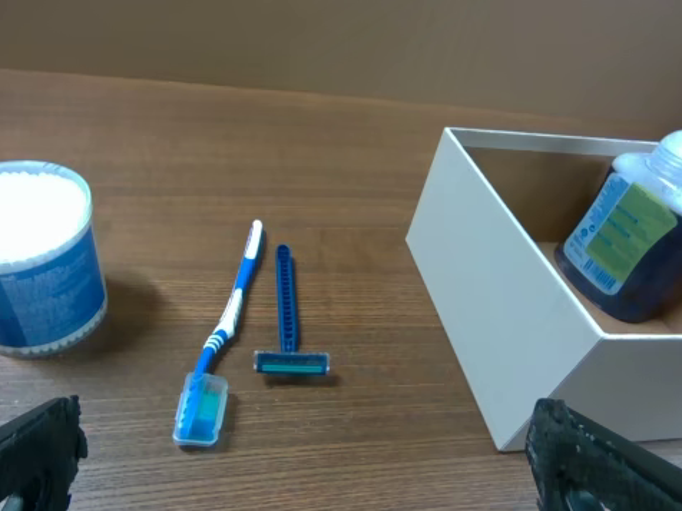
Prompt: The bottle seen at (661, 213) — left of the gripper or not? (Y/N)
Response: N

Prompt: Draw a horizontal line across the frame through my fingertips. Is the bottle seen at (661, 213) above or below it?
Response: above

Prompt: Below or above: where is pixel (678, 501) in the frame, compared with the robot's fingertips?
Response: below

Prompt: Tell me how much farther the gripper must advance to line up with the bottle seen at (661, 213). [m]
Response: 0.213m

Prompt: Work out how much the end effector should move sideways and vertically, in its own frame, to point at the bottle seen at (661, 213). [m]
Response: right: 0.232m and down: 0.035m

